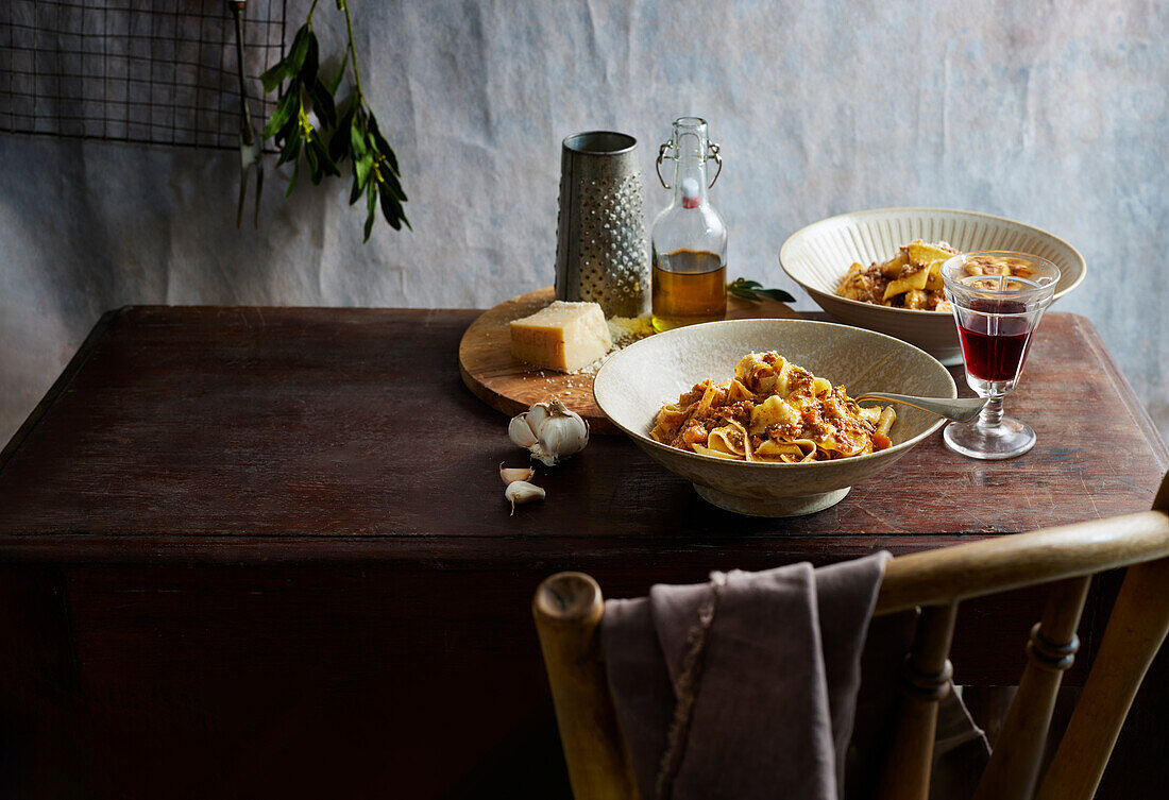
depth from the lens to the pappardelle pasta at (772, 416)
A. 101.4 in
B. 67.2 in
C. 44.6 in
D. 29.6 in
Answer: C.
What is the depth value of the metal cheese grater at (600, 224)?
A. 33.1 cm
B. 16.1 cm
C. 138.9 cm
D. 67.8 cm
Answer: C.
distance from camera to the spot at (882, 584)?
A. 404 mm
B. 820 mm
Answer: B.
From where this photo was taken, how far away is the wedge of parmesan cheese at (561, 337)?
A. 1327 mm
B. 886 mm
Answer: A.
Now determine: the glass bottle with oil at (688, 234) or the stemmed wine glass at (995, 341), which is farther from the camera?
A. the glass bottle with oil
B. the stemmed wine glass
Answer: A.
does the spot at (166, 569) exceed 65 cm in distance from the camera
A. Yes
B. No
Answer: A.
